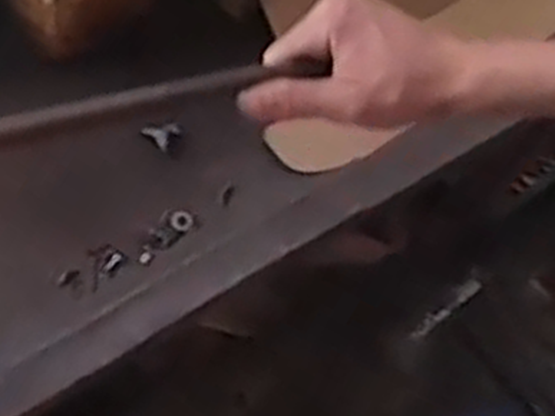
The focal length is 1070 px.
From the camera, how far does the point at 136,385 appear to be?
4.814ft

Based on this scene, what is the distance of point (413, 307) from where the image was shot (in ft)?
5.514

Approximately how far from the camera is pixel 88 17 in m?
0.900

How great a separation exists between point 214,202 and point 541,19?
0.378 metres

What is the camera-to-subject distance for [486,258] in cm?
162.2

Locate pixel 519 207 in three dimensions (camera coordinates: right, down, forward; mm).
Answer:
(326, -5, 1566)

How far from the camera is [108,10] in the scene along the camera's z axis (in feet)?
3.018

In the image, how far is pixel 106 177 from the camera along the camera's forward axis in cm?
91.6

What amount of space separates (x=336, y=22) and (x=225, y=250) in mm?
326

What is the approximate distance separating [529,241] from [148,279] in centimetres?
84.8

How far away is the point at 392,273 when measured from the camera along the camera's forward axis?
5.392ft

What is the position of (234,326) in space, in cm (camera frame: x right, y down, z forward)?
(-6.2, 15.8, 147.1)

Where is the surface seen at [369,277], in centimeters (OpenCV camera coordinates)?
(12.8, 9.9, 164.0)

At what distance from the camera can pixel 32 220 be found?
88.7 cm

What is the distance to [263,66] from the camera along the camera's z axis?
617 mm
